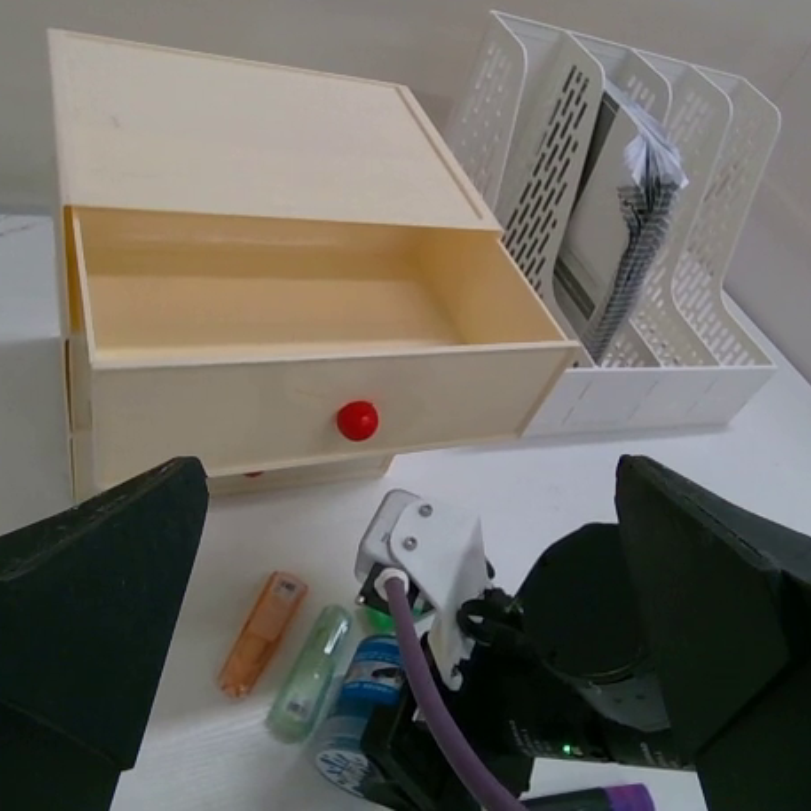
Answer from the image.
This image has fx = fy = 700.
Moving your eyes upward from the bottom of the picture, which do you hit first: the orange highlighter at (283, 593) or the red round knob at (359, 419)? the orange highlighter
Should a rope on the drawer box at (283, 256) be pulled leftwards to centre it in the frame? no
